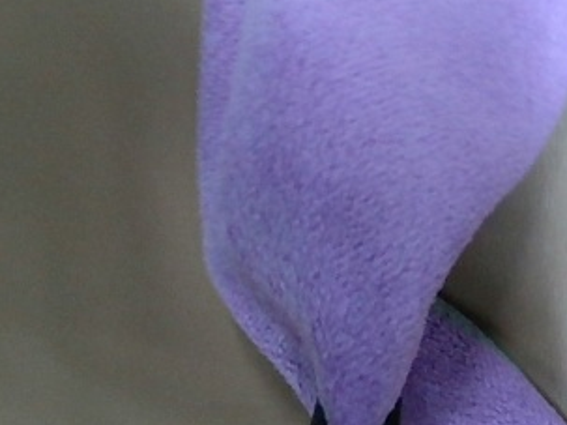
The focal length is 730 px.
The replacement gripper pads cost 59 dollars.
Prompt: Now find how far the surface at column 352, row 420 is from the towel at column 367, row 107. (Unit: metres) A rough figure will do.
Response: ~0.06 metres

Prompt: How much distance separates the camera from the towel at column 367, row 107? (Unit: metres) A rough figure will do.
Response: ~0.15 metres

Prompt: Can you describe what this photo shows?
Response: A piece of soft purple cloth fills much of the view, narrowing toward the bottom where small dark tips seem to pinch it. Another part of the cloth spreads out at the lower right. The background is a plain, blurry brownish-grey surface.

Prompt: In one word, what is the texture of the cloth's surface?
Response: Fuzzy

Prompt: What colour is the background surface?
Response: Brownish grey

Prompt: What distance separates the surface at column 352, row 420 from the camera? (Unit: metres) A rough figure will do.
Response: ~0.14 metres

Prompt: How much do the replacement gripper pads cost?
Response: The replacement gripper pads cost 59 dollars.

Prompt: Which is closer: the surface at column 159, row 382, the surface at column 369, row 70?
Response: The surface at column 369, row 70

